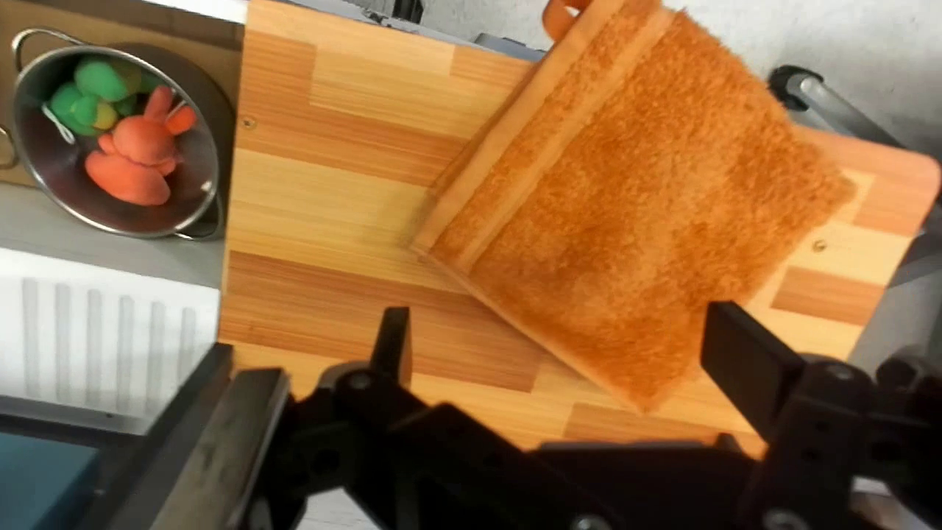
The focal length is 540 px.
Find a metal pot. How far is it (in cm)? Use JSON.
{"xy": [188, 218], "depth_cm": 35.5}
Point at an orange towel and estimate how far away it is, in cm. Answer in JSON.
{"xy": [636, 196], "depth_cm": 29.0}
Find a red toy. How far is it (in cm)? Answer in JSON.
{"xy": [138, 159], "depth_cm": 35.3}
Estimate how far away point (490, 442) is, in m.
0.088
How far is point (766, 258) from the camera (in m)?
0.305
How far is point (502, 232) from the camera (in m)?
0.296
